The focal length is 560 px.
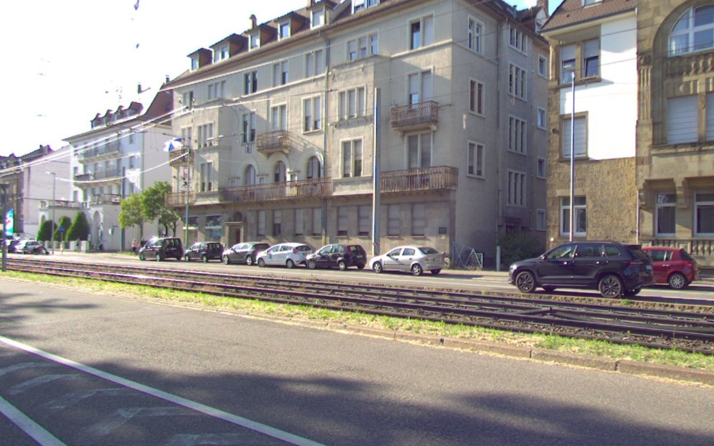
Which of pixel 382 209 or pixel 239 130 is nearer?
pixel 382 209

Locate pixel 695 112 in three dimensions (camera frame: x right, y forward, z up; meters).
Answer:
(13.79, 21.52, 4.41)

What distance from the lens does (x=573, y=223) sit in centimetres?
2600

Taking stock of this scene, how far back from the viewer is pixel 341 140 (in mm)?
36498

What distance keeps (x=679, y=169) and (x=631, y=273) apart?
9.98m

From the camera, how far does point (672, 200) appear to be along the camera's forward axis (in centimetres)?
2303

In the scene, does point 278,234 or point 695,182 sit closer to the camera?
point 695,182

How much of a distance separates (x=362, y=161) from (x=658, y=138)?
17.7 m

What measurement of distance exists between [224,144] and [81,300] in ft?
112

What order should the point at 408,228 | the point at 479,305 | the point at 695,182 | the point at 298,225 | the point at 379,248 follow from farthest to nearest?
the point at 298,225 → the point at 408,228 → the point at 379,248 → the point at 695,182 → the point at 479,305

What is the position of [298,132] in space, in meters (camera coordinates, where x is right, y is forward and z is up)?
(-4.08, 40.91, 6.25)

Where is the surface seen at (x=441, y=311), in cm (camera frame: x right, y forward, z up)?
(186, 1216, -190)

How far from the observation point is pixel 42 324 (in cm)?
1047

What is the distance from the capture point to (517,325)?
412 inches

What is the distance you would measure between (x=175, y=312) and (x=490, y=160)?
2618cm

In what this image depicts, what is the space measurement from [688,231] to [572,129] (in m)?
6.40

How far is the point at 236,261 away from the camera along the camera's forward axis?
38087mm

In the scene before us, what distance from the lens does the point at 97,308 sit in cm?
1267

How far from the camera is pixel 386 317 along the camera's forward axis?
11.2 m

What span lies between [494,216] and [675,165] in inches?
538

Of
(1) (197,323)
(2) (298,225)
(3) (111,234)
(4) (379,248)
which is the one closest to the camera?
(1) (197,323)

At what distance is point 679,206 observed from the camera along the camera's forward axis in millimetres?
21962

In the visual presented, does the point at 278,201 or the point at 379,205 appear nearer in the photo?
the point at 379,205
